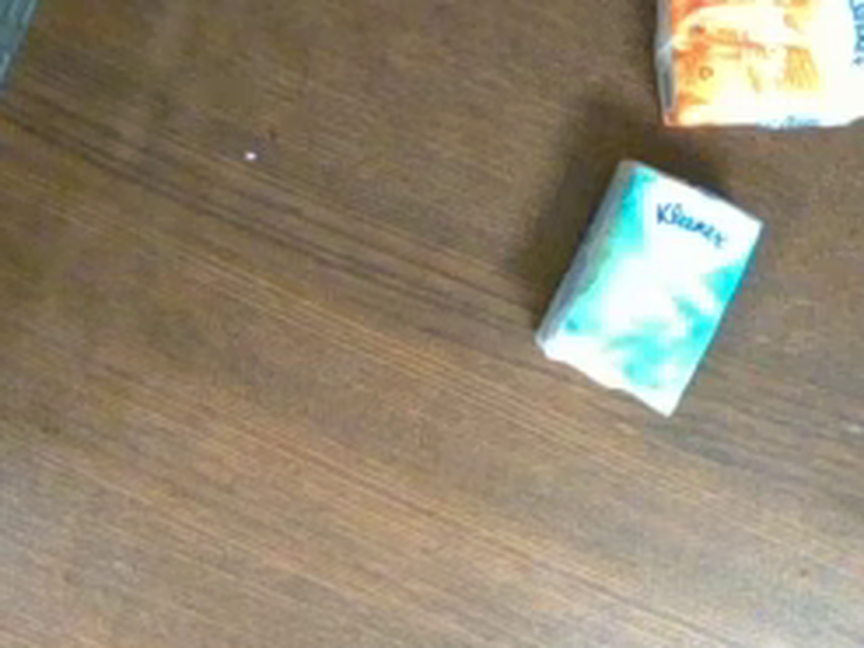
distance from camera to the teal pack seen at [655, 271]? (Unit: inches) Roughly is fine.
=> 15 in from the camera.
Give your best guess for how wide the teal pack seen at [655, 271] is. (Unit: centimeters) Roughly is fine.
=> 5 cm or so.
